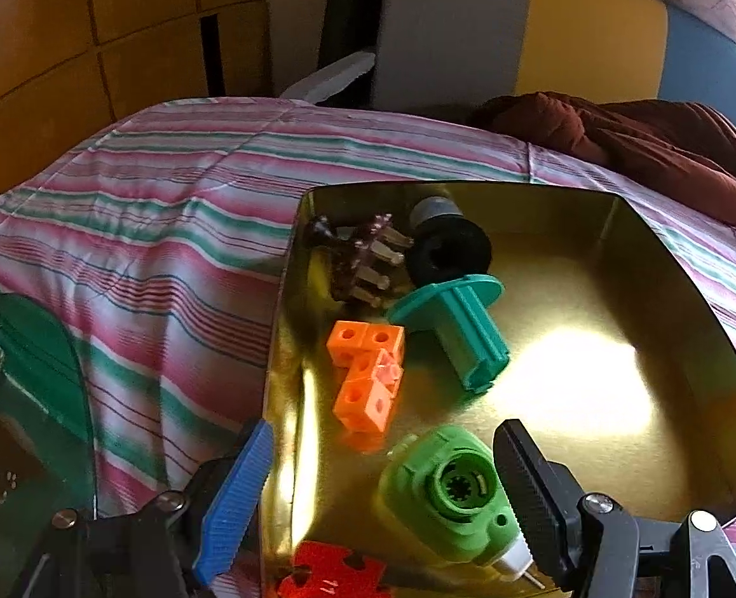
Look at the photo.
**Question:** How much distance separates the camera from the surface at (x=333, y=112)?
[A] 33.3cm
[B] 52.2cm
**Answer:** B

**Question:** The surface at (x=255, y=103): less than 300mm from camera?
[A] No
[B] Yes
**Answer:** A

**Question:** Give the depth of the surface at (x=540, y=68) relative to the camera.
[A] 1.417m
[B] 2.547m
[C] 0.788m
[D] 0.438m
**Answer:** C

